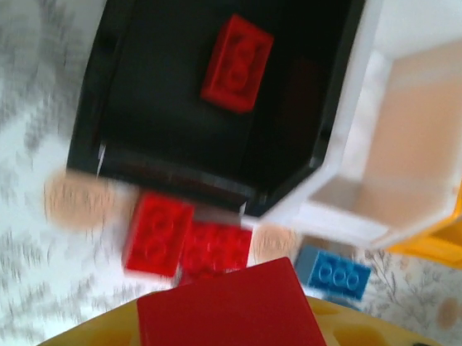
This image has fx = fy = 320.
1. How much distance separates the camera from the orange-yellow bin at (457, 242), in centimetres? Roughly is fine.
about 31cm
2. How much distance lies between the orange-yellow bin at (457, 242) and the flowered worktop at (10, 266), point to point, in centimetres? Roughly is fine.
about 37cm
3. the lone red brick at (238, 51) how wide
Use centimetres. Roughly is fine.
about 3cm
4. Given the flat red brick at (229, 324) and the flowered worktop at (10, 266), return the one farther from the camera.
the flowered worktop
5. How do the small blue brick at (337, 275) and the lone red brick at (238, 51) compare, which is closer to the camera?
the lone red brick
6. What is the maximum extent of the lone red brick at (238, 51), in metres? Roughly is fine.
about 0.06m
